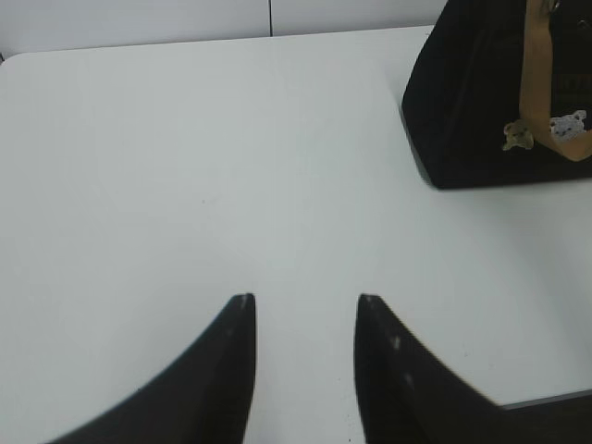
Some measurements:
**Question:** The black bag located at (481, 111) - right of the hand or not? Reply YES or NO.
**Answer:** YES.

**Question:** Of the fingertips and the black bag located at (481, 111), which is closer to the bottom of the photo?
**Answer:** The fingertips.

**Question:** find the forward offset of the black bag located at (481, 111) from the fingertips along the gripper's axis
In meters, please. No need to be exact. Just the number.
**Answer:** 0.30

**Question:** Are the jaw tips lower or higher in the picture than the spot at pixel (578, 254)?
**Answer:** Lower.

